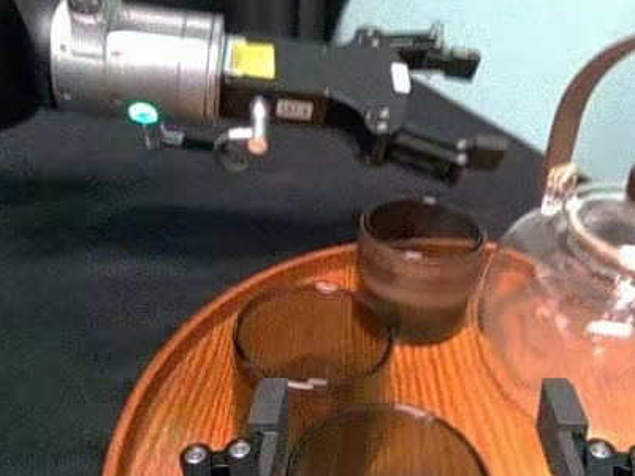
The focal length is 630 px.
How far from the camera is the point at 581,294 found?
273 millimetres

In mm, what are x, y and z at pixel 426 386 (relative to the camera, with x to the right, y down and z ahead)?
(56, 76, 319)

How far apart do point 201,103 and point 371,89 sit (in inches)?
3.42

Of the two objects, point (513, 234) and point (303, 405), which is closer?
point (303, 405)

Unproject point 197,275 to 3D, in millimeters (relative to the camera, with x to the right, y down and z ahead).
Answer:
(-74, 23, 403)

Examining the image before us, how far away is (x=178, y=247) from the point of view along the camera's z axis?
1.409 feet

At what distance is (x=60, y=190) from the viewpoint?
0.492 meters

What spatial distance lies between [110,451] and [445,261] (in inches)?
6.83

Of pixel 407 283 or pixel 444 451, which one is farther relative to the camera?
pixel 407 283

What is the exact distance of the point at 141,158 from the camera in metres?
0.550

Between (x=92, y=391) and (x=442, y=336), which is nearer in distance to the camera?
(x=92, y=391)

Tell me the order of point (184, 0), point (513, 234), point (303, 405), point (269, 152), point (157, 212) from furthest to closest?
point (184, 0) > point (269, 152) > point (157, 212) > point (513, 234) > point (303, 405)

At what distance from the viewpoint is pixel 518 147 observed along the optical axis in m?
0.627

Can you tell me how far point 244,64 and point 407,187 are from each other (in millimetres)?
239

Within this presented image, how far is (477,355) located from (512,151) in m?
0.336

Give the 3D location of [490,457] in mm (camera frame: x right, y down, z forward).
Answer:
(79, 100, 280)

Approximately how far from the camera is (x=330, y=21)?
41.01 inches

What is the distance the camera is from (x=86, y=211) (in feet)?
1.533

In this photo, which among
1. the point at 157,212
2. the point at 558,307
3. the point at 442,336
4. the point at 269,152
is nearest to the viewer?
the point at 558,307

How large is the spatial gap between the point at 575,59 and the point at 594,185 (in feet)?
1.053

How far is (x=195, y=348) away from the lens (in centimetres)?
33.7

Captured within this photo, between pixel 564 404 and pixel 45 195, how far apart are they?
0.427 meters

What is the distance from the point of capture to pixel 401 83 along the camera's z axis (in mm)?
333
